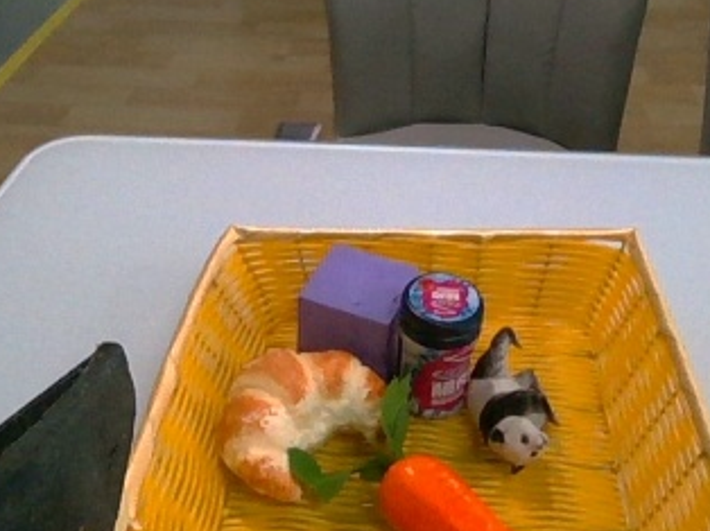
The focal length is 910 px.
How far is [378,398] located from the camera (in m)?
0.52

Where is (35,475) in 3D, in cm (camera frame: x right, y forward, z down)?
(-2.8, 8.1, 1.8)

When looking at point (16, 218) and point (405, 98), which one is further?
point (405, 98)

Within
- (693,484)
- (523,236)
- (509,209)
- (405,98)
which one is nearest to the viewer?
(693,484)

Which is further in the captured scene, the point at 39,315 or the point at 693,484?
the point at 39,315

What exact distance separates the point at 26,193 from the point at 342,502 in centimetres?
46.7

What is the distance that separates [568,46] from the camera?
1147mm

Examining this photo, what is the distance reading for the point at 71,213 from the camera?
0.79 meters

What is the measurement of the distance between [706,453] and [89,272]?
471 millimetres

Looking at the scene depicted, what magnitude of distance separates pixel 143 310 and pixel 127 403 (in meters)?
0.58

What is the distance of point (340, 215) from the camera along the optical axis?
2.524 ft

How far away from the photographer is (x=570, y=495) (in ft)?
1.65

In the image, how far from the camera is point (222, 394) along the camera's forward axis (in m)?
0.54

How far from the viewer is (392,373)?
54.8 centimetres

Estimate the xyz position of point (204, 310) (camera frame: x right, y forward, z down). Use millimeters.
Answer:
(-90, 553, 26)

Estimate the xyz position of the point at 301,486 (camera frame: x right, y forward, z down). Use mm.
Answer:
(-28, 493, 117)

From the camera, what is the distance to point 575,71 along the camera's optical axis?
1159 mm

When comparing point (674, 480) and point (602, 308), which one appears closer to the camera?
point (674, 480)

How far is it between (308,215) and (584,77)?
547 mm

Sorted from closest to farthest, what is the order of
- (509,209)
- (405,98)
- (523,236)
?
(523,236)
(509,209)
(405,98)

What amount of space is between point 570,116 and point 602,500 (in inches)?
31.07

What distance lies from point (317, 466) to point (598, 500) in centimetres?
15.5

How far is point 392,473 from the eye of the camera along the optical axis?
1.542 ft
